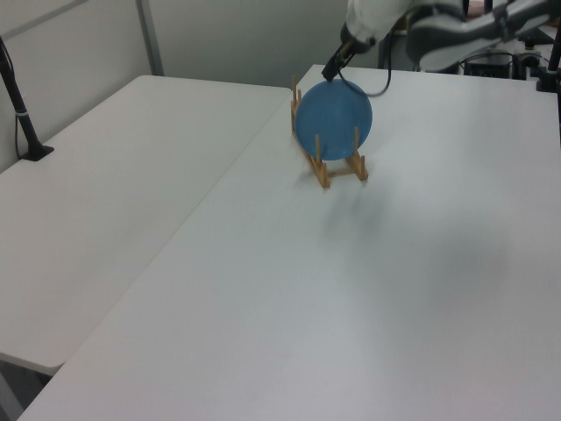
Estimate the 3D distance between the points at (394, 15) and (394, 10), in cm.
1.5
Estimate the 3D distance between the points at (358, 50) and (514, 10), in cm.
30.6
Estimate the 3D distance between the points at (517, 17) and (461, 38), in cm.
8.7
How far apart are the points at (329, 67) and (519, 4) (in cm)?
38.0
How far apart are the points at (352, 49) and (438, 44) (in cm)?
21.5
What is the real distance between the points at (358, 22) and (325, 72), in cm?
16.1
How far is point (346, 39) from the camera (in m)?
1.050
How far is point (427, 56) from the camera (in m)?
0.908
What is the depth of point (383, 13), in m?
0.925
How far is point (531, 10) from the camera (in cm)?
83.0
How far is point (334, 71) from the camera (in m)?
1.099
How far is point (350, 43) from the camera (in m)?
1.051
